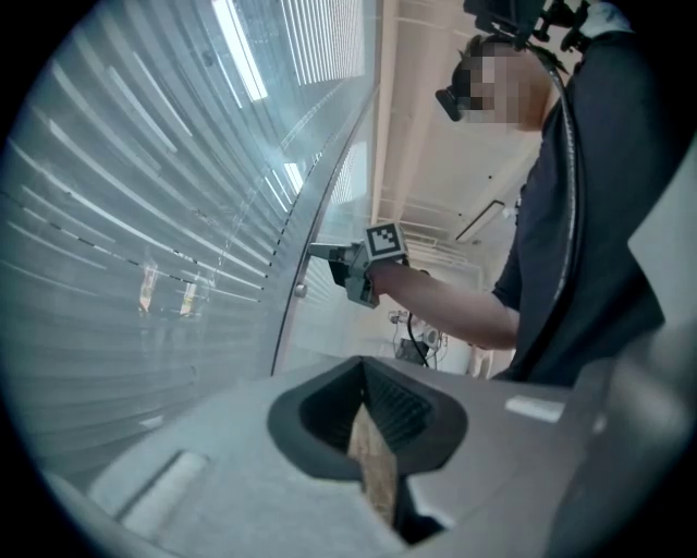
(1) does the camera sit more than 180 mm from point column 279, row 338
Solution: yes
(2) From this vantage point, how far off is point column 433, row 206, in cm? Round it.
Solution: 308 cm
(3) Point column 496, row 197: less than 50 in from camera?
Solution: no
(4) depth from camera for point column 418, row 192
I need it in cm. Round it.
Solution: 283 cm
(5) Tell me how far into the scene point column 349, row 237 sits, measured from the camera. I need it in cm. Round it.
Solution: 96 cm
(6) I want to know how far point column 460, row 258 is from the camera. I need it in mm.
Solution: 3668 mm
